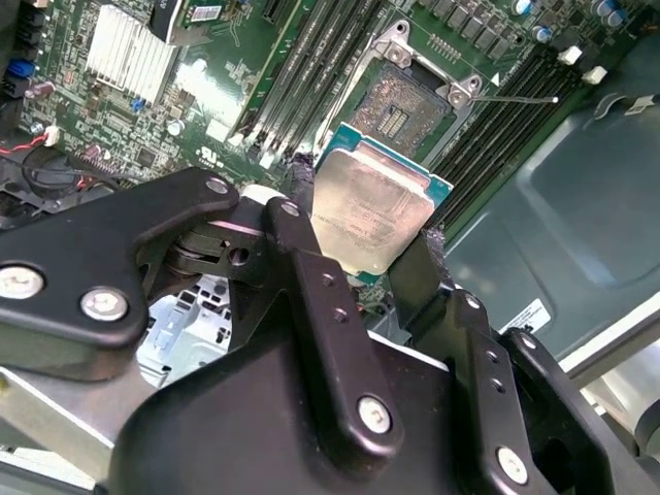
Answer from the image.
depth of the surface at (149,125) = 27.6 cm.
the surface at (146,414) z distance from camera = 5.4 cm.
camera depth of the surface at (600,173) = 21.7 cm.
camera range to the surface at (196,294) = 34.8 cm.
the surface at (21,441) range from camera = 6.2 cm.
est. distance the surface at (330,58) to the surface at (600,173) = 16.5 cm.
